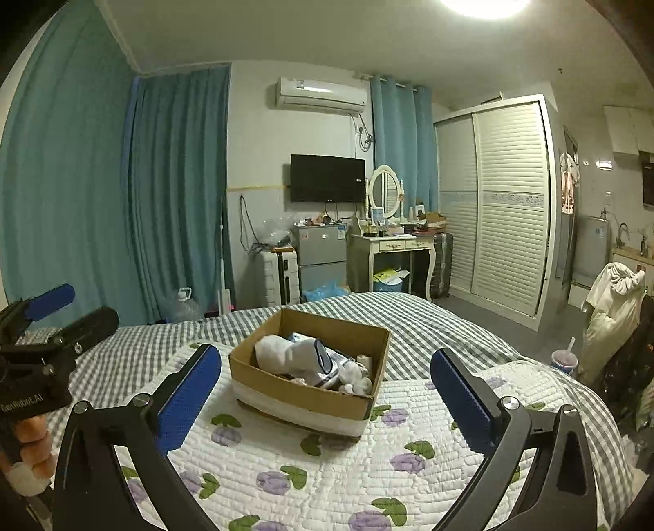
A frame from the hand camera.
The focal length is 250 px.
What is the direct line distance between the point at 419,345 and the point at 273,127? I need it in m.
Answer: I get 2.194 m.
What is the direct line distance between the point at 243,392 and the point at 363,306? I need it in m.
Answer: I get 0.474 m.
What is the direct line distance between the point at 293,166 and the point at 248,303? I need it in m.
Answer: I get 1.302 m.
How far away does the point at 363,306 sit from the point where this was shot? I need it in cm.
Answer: It's about 74.4 cm away.
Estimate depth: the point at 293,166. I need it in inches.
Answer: Depth: 80.6 in.
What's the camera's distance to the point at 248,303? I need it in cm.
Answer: 224.7 cm, roughly.
